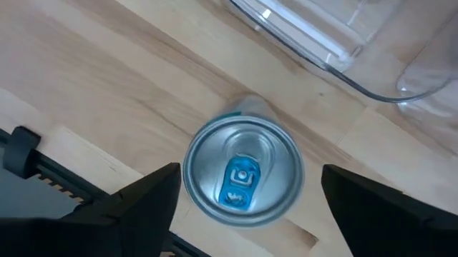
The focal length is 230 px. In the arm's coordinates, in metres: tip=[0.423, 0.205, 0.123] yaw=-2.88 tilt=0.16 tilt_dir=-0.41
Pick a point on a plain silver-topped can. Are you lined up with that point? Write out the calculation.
Plain silver-topped can: pixel (244, 175)
Going straight down, the gripper lands at: (252, 169)
Offset right in the image ≈ -0.004 m
Offset up in the image ≈ 0.001 m
Image right, in the arm's axes = (cos(yaw), sin(yaw)) = (cos(-2.88), sin(-2.88)) = (-0.966, -0.259)
Image up, in the arm's axes = (-sin(yaw), cos(yaw)) = (0.259, -0.966)
Move = offset right · image right + offset up · image up = -0.004 · (-0.966, -0.259) + 0.001 · (0.259, -0.966) = (0.004, 0.000) m
New position = tip + move = (0.423, 0.205) + (0.004, 0.000) = (0.427, 0.205) m
Distance to move = √(0.004² + 0.000²) = 0.004 m
Lined up (within 0.02 m)? 0.004 < 0.02, so yes
